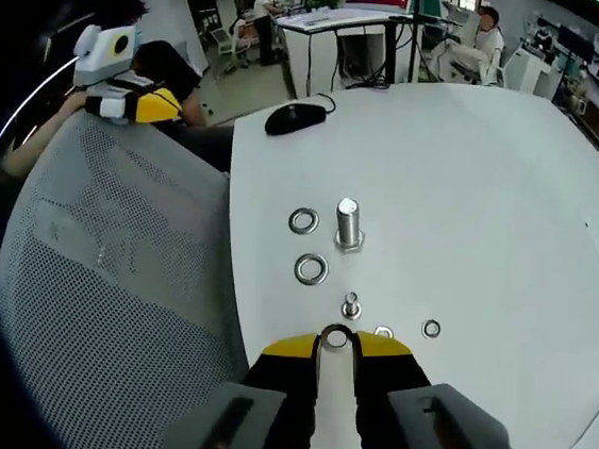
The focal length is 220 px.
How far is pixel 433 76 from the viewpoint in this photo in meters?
1.584

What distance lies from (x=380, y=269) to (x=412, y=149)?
202 mm

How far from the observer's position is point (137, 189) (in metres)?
0.206

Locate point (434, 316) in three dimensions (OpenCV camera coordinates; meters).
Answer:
(0.130, 0.090, 0.178)

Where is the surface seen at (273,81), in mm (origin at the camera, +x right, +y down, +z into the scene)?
(-377, -1804, 2427)

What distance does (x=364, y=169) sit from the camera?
0.294m

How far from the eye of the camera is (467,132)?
0.994ft

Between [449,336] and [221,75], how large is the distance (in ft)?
14.809

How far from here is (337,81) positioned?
67.87 inches

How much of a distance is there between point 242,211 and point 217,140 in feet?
1.774

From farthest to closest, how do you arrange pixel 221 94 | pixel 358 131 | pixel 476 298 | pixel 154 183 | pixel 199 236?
1. pixel 221 94
2. pixel 358 131
3. pixel 199 236
4. pixel 154 183
5. pixel 476 298

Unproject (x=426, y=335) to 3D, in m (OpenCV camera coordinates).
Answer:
(0.118, 0.106, 0.170)

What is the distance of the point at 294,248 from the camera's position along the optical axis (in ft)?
0.828

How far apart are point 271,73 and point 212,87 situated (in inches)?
41.37

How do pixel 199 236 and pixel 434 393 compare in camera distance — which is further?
pixel 199 236

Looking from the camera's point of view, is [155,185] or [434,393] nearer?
[434,393]

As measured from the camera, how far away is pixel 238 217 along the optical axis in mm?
296

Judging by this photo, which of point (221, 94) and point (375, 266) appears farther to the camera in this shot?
point (221, 94)

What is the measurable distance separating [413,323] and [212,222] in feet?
0.912

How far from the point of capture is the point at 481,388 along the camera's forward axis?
0.396 feet

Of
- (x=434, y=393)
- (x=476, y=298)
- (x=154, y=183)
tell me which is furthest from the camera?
(x=154, y=183)

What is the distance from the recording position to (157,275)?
0.653 feet

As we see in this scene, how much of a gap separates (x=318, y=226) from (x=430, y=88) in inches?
18.19
